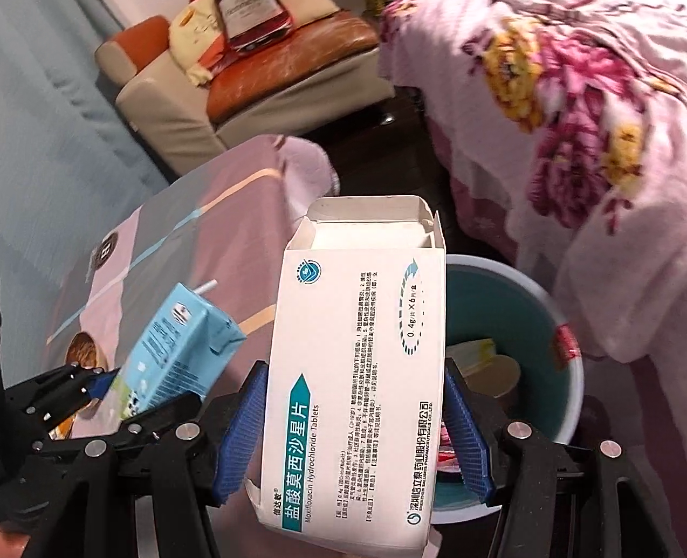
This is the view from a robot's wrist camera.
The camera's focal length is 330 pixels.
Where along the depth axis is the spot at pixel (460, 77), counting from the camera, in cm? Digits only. 34.4
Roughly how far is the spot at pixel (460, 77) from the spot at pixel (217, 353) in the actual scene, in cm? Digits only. 40.4
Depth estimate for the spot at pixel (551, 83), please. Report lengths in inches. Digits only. 8.4
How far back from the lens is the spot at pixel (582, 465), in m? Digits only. 0.060
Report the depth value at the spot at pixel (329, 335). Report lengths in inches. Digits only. 4.4
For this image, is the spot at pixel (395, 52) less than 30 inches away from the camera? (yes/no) Yes
